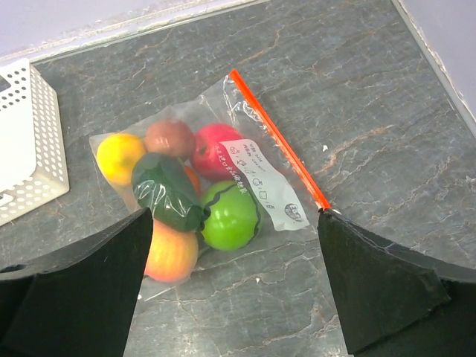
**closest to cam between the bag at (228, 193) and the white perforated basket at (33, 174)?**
bag

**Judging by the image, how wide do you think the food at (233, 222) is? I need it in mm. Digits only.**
60

